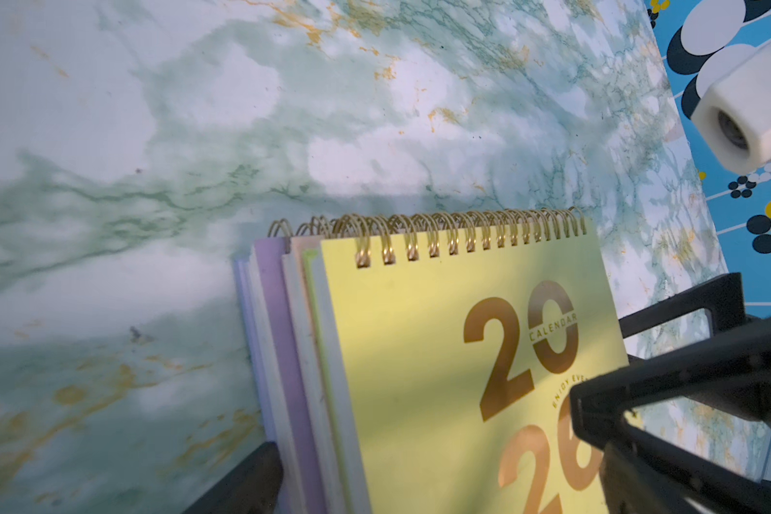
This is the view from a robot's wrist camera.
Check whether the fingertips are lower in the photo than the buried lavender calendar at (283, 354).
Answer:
yes
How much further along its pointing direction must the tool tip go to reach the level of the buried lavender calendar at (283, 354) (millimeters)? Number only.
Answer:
15
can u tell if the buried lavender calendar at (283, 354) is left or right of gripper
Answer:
left
